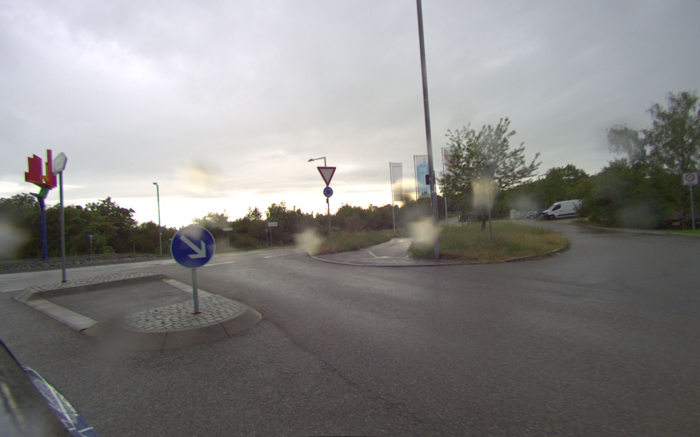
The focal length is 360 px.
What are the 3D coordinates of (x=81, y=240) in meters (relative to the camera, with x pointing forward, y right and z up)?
(44.11, -31.94, -2.76)

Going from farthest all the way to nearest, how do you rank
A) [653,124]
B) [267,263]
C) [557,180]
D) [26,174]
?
1. [557,180]
2. [653,124]
3. [26,174]
4. [267,263]

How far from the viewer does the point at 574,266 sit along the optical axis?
9.10 metres

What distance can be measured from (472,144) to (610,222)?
17726 mm

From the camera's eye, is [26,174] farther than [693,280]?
Yes

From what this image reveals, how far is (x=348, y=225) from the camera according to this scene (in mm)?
78033

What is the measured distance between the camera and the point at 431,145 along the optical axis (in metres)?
10.5

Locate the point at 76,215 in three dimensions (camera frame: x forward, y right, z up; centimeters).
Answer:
(4509, -3330, 22)

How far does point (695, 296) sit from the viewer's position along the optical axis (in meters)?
5.80

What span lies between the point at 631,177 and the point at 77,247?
58105 mm

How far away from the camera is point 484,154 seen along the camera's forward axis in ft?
76.5

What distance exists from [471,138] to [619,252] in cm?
1378

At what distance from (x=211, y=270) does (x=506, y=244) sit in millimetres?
8921

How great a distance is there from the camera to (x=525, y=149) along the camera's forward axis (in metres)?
20.6

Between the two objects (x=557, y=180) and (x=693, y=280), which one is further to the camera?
(x=557, y=180)

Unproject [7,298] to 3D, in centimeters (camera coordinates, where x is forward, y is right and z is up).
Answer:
(748, -693, -162)

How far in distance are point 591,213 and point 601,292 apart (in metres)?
34.8

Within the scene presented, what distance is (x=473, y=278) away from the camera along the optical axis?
305 inches

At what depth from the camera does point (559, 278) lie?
7520 millimetres

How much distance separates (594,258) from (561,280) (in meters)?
4.47

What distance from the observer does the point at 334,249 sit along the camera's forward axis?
1419cm

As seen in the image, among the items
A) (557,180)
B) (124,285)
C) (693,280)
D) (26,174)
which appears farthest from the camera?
(557,180)

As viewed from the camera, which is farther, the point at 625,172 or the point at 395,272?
the point at 625,172
